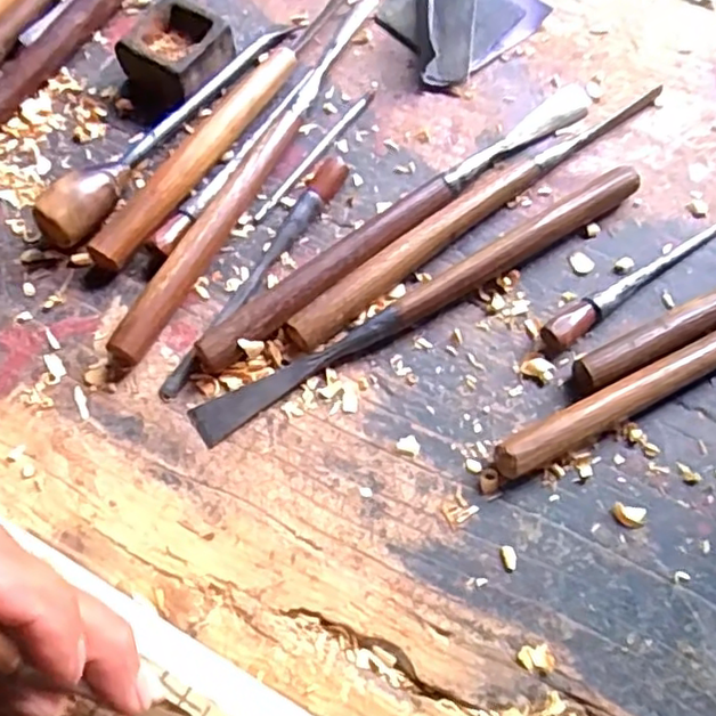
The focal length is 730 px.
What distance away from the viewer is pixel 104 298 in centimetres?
36.3

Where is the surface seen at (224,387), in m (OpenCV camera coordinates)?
(-0.063, 0.014, 0.345)

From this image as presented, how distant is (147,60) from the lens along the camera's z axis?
397 mm

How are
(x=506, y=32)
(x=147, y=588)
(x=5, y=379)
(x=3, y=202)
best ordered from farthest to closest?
(x=506, y=32) > (x=3, y=202) > (x=5, y=379) > (x=147, y=588)

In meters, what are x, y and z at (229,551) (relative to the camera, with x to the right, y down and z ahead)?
(-0.055, 0.084, 0.316)

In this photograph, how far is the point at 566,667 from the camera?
30.3 centimetres

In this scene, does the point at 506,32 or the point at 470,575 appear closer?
the point at 470,575

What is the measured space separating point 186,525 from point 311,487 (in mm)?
57

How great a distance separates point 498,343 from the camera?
36.1 cm

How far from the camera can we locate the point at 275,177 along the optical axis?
1.288 feet

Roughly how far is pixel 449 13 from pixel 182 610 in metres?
0.349

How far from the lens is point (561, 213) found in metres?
0.373

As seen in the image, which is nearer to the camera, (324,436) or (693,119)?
(324,436)

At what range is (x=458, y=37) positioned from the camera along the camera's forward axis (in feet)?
1.380

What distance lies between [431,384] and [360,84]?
0.613ft

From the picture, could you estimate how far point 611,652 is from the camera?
1.003 feet

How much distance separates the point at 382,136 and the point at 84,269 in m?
0.175

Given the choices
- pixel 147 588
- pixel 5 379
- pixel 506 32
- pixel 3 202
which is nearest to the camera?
pixel 147 588

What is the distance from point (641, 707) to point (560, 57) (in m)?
0.347

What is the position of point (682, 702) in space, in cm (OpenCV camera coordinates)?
(13.2, 14.1, 29.9)

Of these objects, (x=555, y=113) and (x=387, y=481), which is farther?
(x=555, y=113)

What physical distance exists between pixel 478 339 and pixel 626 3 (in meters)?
0.250

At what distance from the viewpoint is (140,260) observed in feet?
1.210
